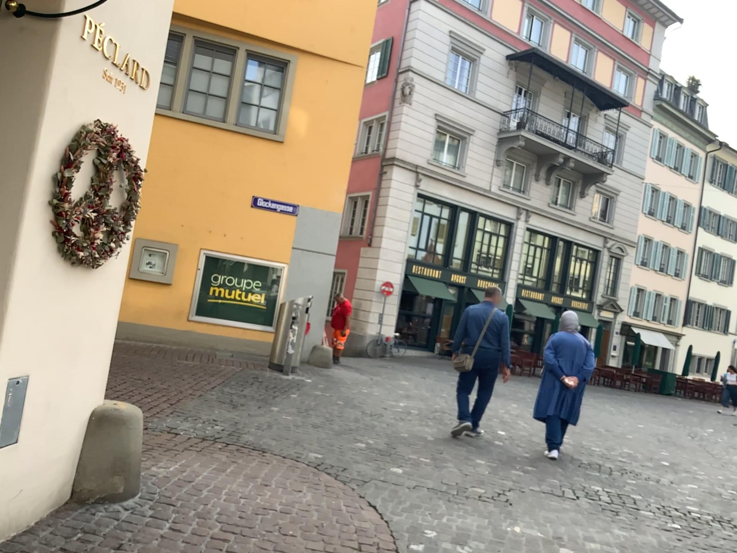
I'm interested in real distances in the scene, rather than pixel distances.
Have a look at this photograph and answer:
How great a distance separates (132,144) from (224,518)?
2031mm

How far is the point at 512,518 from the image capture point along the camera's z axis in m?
4.05

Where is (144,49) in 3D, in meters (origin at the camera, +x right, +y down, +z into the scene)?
(-1.10, -1.14, 3.10)

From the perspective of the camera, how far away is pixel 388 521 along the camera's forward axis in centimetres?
380

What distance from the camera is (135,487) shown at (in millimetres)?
3398

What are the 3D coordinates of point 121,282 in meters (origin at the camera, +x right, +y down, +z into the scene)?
(-1.28, 0.03, 3.26)

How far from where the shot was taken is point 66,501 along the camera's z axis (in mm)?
3107

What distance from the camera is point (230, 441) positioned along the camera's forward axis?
498 centimetres

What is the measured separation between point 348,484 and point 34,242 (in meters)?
2.78

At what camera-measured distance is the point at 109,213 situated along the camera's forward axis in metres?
2.98

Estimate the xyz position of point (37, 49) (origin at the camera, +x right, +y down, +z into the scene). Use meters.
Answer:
(-1.28, -0.90, 2.44)

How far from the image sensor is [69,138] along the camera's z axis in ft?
8.68

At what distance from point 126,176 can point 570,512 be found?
353 cm

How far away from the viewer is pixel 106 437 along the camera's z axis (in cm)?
325

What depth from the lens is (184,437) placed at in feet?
16.0
